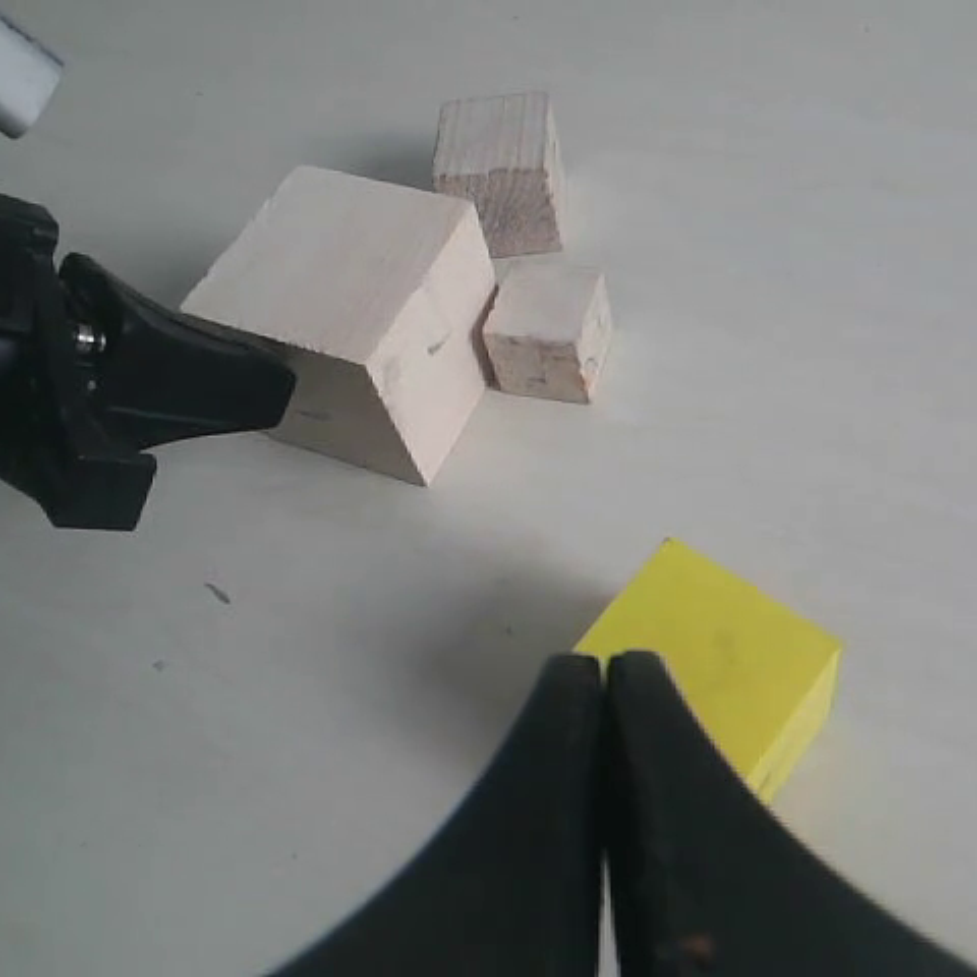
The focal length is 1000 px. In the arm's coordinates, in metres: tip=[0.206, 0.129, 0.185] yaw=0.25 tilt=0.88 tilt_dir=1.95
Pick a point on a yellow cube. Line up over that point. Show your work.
Yellow cube: at (754, 670)
Spot straight below the gripper: (688, 904)
Offset right in the picture ≈ 0.024 m
Offset up in the picture ≈ 0.053 m
Picture right, in the arm's axes = (cos(yaw), sin(yaw)) = (cos(0.25), sin(0.25)) = (0.969, 0.247)
Picture up, in the arm's axes = (-sin(yaw), cos(yaw)) = (-0.247, 0.969)
Move = offset right * picture right + offset up * picture up = 0.024 * (0.969, 0.247) + 0.053 * (-0.247, 0.969) = (0.010, 0.057) m
Goal = tip + move = (0.206, 0.129) + (0.010, 0.057) = (0.216, 0.186) m
Length of the move = sqrt(0.010^2 + 0.057^2) = 0.058 m
Lined up before moving (within 0.02 m)? 0.058 >= 0.02, so no
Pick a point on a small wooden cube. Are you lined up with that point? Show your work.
Small wooden cube: at (365, 275)
Spot straight below the gripper: (688, 904)
Offset right in the picture ≈ -0.103 m
Offset up in the picture ≈ 0.196 m
Picture right, in the arm's axes = (cos(yaw), sin(yaw)) = (cos(0.25), sin(0.25)) = (0.969, 0.247)
Picture up, in the arm's axes = (-sin(yaw), cos(yaw)) = (-0.247, 0.969)
Move = offset right * picture right + offset up * picture up = -0.103 * (0.969, 0.247) + 0.196 * (-0.247, 0.969) = (-0.148, 0.164) m
Goal = tip + move = (0.206, 0.129) + (-0.148, 0.164) = (0.058, 0.293) m
Length of the move = sqrt((-0.148)^2 + 0.164^2) = 0.221 m
Lined up (within 0.02 m)? 0.221 >= 0.02, so no
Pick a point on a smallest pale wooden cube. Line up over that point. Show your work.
Smallest pale wooden cube: at (550, 320)
Spot straight below the gripper: (688, 904)
Offset right in the picture ≈ -0.043 m
Offset up in the picture ≈ 0.201 m
Picture right, in the arm's axes = (cos(yaw), sin(yaw)) = (cos(0.25), sin(0.25)) = (0.969, 0.247)
Picture up, in the arm's axes = (-sin(yaw), cos(yaw)) = (-0.247, 0.969)
Move = offset right * picture right + offset up * picture up = -0.043 * (0.969, 0.247) + 0.201 * (-0.247, 0.969) = (-0.091, 0.184) m
Goal = tip + move = (0.206, 0.129) + (-0.091, 0.184) = (0.115, 0.313) m
Length of the move = sqrt((-0.091)^2 + 0.184^2) = 0.205 m
Lined up before moving (within 0.02 m)? 0.205 >= 0.02, so no
